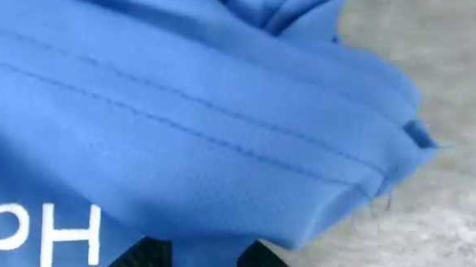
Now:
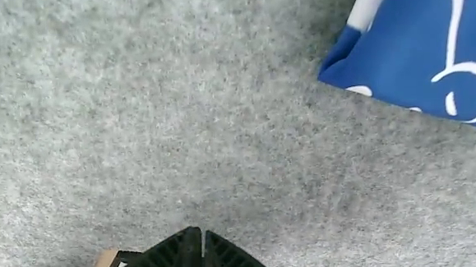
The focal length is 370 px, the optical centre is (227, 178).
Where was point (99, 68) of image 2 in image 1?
out of view
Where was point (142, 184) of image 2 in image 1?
out of view
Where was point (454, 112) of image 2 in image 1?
out of view
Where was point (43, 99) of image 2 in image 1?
out of view
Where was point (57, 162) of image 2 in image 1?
out of view
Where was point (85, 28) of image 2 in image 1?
out of view
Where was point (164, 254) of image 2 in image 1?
on the gripper
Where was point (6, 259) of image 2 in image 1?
out of view
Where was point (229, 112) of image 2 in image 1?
out of view
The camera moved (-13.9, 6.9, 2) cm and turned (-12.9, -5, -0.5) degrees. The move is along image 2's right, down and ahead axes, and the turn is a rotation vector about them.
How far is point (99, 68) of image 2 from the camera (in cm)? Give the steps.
Same point in image 1: out of view, so can't triangulate
Estimated depth ≈ 16.2 cm
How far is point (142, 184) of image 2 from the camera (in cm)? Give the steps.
Same point in image 1: out of view, so can't triangulate
Estimated depth ≈ 20.0 cm
